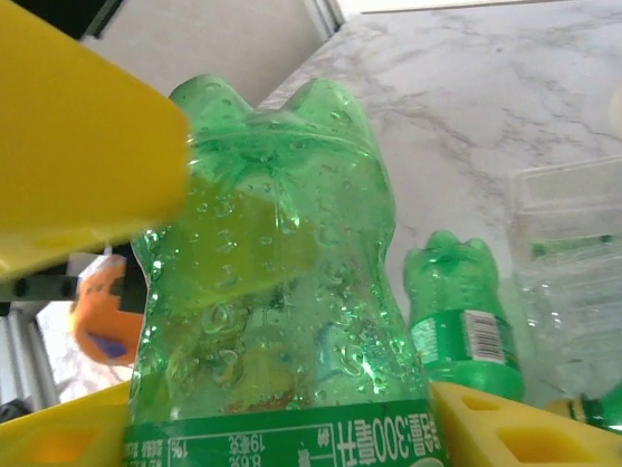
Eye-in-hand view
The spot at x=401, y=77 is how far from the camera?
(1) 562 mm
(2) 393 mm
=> (1)
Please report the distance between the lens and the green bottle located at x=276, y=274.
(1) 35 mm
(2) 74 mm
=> (2)
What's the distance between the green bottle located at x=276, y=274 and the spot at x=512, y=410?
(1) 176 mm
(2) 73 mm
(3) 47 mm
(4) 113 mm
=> (3)
